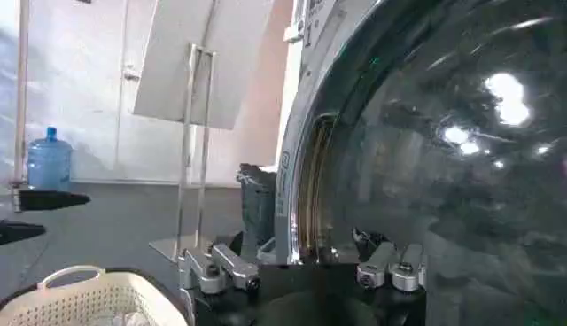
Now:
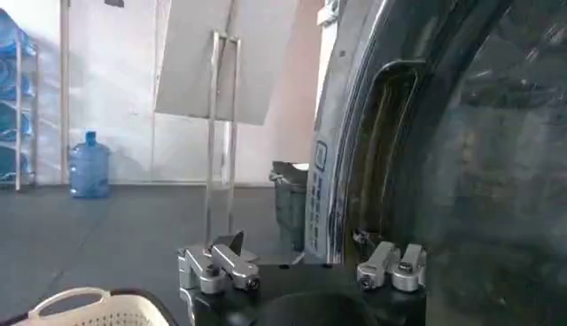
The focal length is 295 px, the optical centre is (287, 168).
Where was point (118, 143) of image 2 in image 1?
[79, 140]
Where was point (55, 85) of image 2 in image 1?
[10, 77]
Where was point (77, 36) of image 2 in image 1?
[37, 29]
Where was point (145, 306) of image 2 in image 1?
[137, 281]
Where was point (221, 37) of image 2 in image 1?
[198, 49]
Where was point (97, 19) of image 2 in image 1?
[60, 13]
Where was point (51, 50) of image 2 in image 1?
[7, 40]
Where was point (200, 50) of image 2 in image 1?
[178, 60]
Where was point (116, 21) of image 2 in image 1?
[82, 17]
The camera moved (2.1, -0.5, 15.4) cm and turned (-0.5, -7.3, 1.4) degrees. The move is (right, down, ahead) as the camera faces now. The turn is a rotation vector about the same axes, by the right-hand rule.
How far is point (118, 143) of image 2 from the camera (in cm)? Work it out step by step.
In image 1: (79, 140)
Lens distortion: small
Corrected for the turn = (79, 140) rotated by (0.5, 7.3, -1.4) degrees = (130, 144)
Disparity in x = 130 - 118 = 12 px
Pixels from centre = 130 - 287 = -157 px
Depth = (focal length * move right - pixels from centre * move ahead) / disparity = (295 * 2.1 - (-157) * 15.4) / 12 = (619.5 - (-2417.8)) / 12 = 3037.3 / 12 = 253.1 cm
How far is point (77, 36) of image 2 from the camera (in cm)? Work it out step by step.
In image 1: (37, 29)
Lens distortion: small
Corrected for the turn = (37, 29) rotated by (0.5, 7.3, -1.4) degrees = (92, 44)
Disparity in x = 92 - 77 = 15 px
Pixels from centre = 92 - 287 = -195 px
Depth = (focal length * move right - pixels from centre * move ahead) / disparity = (295 * 2.1 - (-195) * 15.4) / 15 = (619.5 - (-3003)) / 15 = 3622.5 / 15 = 241.5 cm
